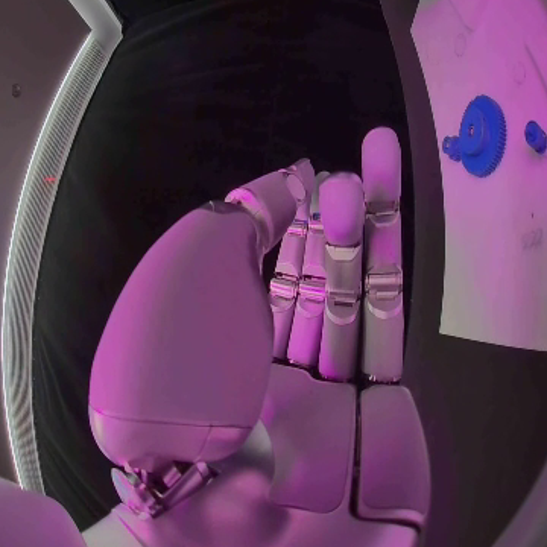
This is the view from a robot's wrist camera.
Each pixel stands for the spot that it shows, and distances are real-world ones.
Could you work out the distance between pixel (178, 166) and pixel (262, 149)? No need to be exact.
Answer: The estimated distance from pixel (262, 149) to pixel (178, 166) is 293 millimetres.
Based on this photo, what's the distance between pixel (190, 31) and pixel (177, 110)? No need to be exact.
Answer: A straight line from pixel (190, 31) to pixel (177, 110) would be 435 millimetres long.
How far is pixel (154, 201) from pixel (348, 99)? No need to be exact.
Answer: The direct distance between pixel (154, 201) and pixel (348, 99) works out to 698 millimetres.
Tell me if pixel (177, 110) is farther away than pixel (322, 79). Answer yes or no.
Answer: yes
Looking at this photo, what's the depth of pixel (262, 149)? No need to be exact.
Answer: In camera coordinates, pixel (262, 149) has a depth of 567 millimetres.
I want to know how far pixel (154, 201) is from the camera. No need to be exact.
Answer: The depth of pixel (154, 201) is 623 millimetres.
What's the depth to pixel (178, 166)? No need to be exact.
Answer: From the look of it, pixel (178, 166) is 615 millimetres from the camera.
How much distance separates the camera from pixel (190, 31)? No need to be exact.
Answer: Pixel (190, 31) is at a depth of 665 millimetres.
